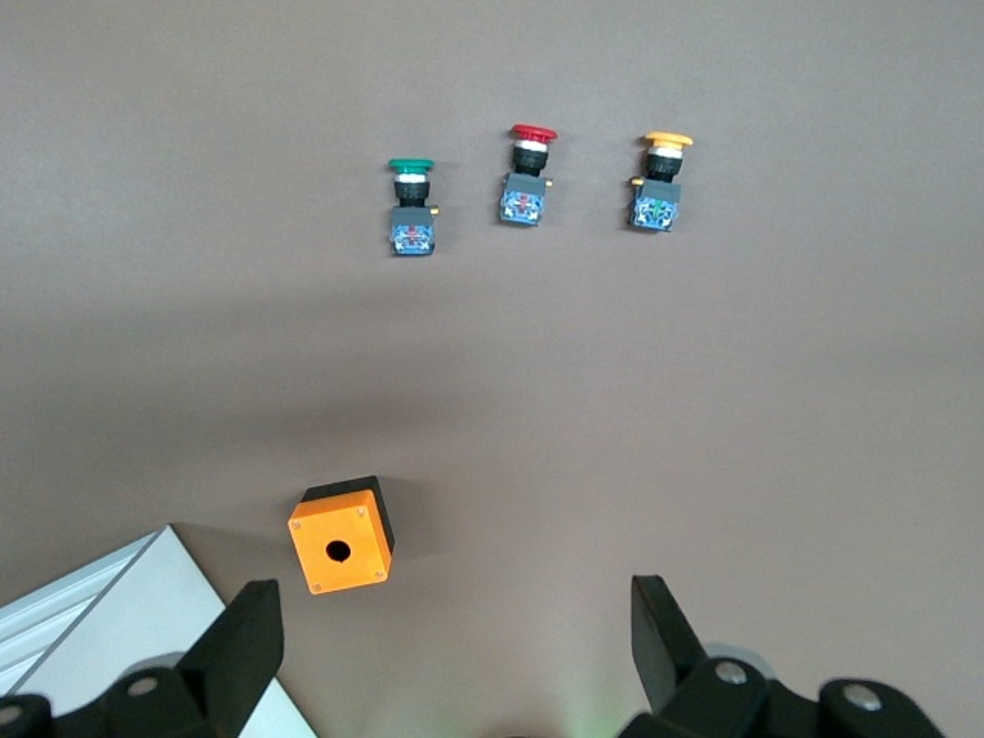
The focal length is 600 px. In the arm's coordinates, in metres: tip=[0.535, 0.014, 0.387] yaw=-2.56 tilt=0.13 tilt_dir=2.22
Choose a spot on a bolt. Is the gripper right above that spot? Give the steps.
Bolt: pixel (858, 695)
Where the gripper would land: (475, 332)
Gap right in the picture ~ 0.068 m
Gap up in the picture ~ 0.023 m (measured parallel to the ground, though from here the point appears below the landing spot)
Picture right, in the arm's axes = (cos(yaw), sin(yaw)) = (cos(-2.56), sin(-2.56)) = (-0.836, -0.549)
Picture up, in the arm's axes = (-sin(yaw), cos(yaw)) = (0.549, -0.836)
Move = gap right * picture right + gap up * picture up = 0.068 * (-0.836, -0.549) + 0.023 * (0.549, -0.836) = (-0.044, -0.057) m
Target = tip + move = (0.535, 0.014) + (-0.044, -0.057) = (0.491, -0.043) m
Distance to move = sqrt((-0.044)**2 + (-0.057)**2) = 0.072 m
Lined up (within 0.02 m)? 0.072 >= 0.02, so no
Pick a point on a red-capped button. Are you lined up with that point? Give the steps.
Red-capped button: pixel (538, 134)
Where the gripper would land: (475, 332)
Gap right in the picture ~ 0.055 m
Gap up in the picture ~ 0.166 m
Picture right, in the arm's axes = (cos(yaw), sin(yaw)) = (cos(-2.56), sin(-2.56)) = (-0.836, -0.549)
Picture up, in the arm's axes = (-sin(yaw), cos(yaw)) = (0.549, -0.836)
Move = gap right * picture right + gap up * picture up = 0.055 * (-0.836, -0.549) + 0.166 * (0.549, -0.836) = (0.045, -0.169) m
Target = tip + move = (0.535, 0.014) + (0.045, -0.169) = (0.580, -0.155) m
Distance to move = sqrt(0.045**2 + (-0.169)**2) = 0.175 m
Lined up (within 0.02 m)? 0.175 >= 0.02, so no
